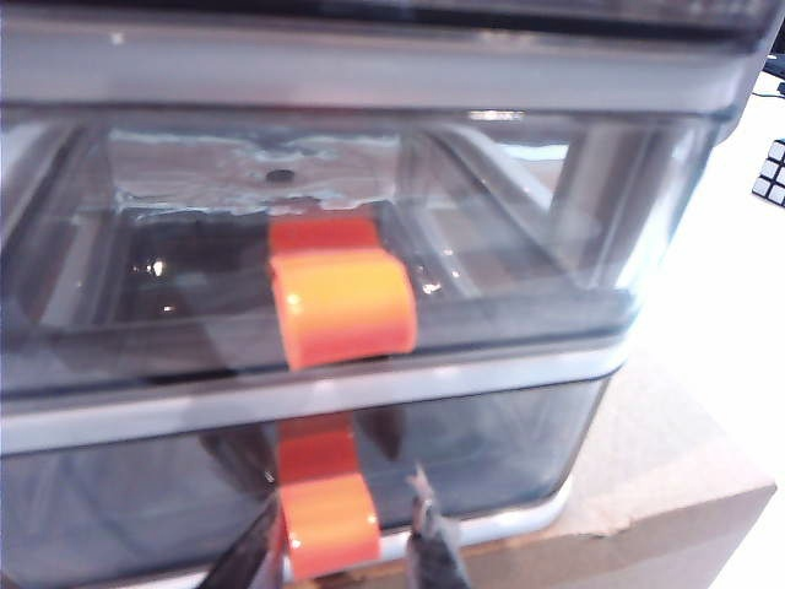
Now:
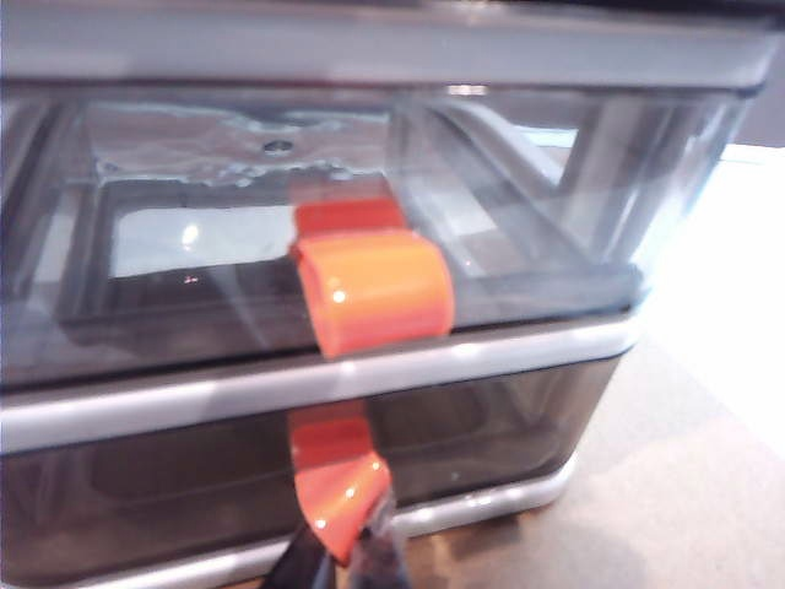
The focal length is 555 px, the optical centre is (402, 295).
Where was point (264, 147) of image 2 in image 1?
moved
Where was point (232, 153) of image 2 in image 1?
moved
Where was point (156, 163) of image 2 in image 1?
moved
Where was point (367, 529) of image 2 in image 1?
on the gripper
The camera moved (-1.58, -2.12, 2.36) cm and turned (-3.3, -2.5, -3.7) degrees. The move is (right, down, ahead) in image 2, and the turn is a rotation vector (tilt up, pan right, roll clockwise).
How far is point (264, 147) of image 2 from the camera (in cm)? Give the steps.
Match in image 1: it moved, so can't triangulate
Estimated depth ≈ 11.0 cm
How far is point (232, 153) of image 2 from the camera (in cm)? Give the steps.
Match in image 1: it moved, so can't triangulate
Estimated depth ≈ 11.0 cm
